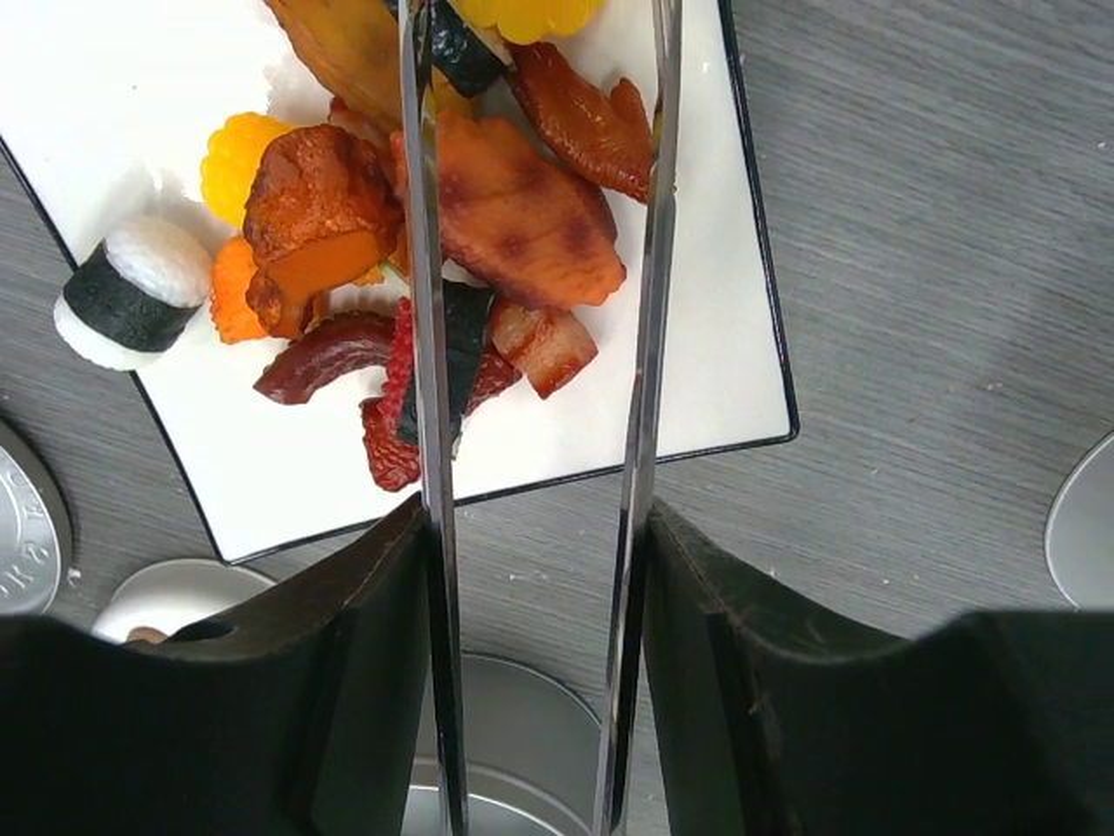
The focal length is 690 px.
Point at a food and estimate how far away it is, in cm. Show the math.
Location: (133, 296)
Edges: (83, 355), (187, 234)
Size in the image = √((187 - 83)² + (355 - 234)²) = 160 px
Real size ≈ 4.8 cm
Distance from the camera = focal length · real size / size in the image = 690 · 4.8 / 160 = 20.7 cm
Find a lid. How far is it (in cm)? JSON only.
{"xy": [37, 535], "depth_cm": 28.8}
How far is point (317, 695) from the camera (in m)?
0.07
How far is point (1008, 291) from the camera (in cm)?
21.8
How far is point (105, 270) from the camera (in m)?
0.19
